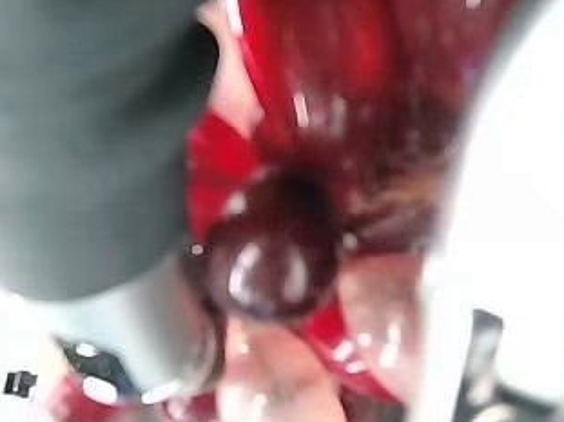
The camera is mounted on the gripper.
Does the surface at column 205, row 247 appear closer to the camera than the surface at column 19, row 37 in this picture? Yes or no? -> no
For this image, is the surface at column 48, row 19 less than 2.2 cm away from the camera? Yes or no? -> no
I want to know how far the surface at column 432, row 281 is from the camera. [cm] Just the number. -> 7.1
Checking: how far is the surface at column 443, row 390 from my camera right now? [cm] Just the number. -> 6.7
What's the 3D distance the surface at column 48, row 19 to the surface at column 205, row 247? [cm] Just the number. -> 4.5
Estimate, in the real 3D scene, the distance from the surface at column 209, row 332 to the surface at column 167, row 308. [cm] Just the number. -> 1.2
